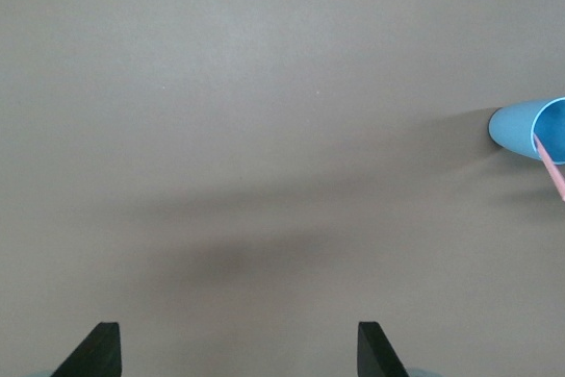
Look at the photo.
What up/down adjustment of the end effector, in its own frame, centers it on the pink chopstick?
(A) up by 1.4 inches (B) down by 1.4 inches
(A)
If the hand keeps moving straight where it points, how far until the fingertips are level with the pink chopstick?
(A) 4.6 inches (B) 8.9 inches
(B)
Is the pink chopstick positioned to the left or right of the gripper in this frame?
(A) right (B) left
(A)
